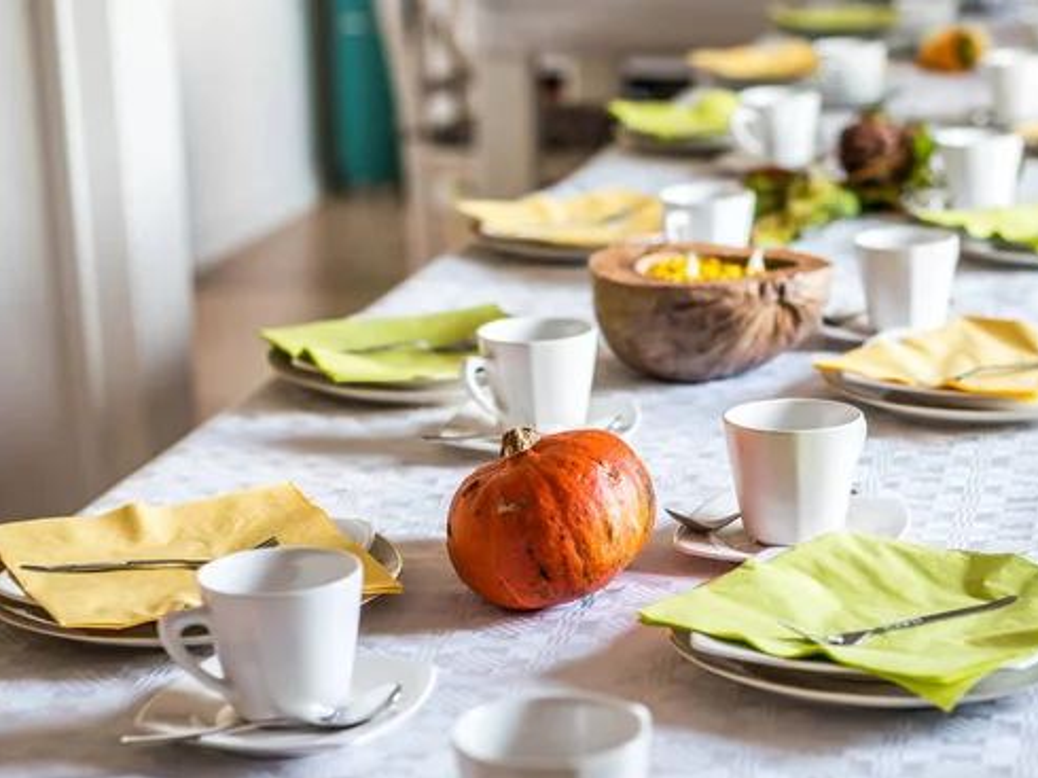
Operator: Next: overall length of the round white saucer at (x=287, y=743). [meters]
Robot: Around 0.14 metres.
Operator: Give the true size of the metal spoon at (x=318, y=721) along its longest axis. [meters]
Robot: Around 0.13 metres.
